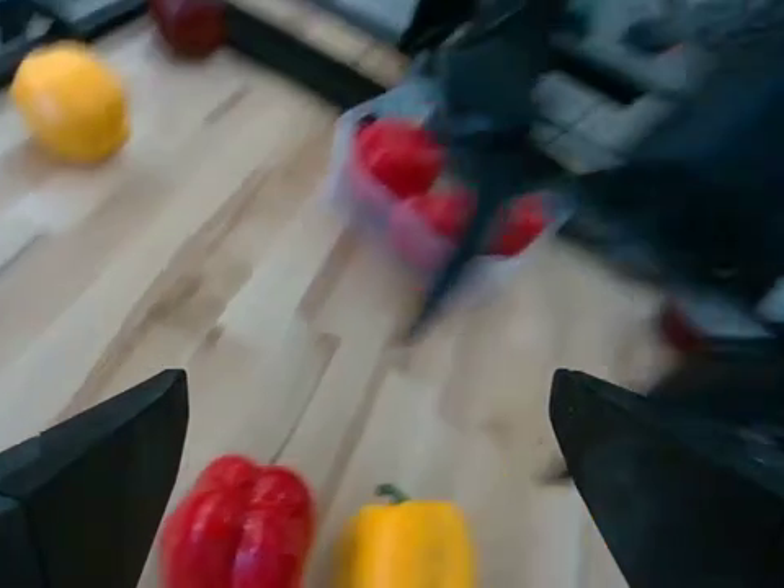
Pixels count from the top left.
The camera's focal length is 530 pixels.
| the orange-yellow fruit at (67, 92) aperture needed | 0.078 m |
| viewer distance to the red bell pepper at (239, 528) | 0.247 m |
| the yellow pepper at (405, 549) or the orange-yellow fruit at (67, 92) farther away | the orange-yellow fruit |
